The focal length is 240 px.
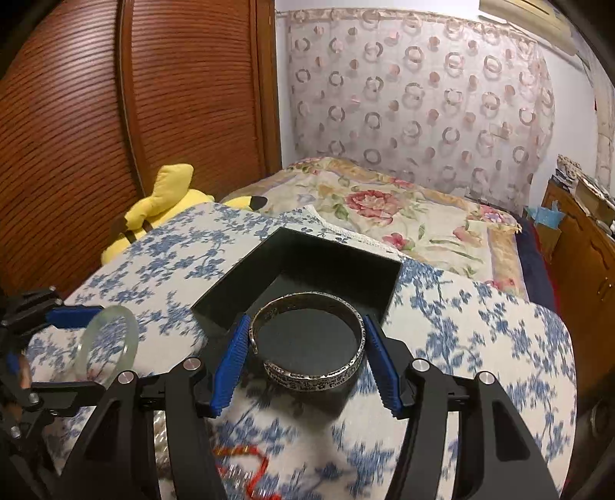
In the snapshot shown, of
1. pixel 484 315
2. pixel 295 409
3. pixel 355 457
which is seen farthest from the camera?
pixel 484 315

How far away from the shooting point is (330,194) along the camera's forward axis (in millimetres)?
1079

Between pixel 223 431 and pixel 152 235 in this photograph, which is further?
pixel 152 235

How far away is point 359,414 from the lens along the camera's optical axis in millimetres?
150

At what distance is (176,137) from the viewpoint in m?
0.74

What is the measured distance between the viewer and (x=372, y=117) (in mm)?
1640

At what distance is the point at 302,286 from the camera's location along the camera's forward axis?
10.06 inches

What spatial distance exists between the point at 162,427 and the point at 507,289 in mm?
884

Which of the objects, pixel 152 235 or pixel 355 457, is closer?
pixel 355 457

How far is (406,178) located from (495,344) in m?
1.93

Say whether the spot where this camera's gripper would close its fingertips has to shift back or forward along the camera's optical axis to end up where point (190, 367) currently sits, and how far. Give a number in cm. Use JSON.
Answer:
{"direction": "back", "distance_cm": 5.7}

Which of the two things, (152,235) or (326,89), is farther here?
(326,89)

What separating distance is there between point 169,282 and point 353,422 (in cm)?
25.9

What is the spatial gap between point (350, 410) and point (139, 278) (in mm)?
306

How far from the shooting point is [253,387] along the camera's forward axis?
17.0 cm

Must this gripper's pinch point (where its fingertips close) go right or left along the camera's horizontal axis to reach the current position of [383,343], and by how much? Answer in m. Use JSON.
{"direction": "right", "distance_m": 0.031}

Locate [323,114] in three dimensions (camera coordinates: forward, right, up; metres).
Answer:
(1.809, 0.156, 1.282)

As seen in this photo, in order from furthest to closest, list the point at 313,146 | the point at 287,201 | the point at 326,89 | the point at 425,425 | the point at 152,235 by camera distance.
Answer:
the point at 313,146 > the point at 326,89 > the point at 287,201 > the point at 152,235 > the point at 425,425

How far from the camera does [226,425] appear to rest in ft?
0.47

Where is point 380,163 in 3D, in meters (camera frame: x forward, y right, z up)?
(1.854, 0.638, 0.823)

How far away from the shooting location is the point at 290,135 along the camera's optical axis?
2.08m

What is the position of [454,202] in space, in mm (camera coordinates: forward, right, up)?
(1026, 765, 291)

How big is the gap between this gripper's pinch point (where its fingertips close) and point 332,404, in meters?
0.08

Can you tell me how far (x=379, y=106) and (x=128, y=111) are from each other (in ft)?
5.72

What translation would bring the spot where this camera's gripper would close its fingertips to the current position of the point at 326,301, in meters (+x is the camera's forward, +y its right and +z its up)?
(0.008, 0.011, 0.012)

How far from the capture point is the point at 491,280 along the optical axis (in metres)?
0.61

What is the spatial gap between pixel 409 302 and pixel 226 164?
1078 mm
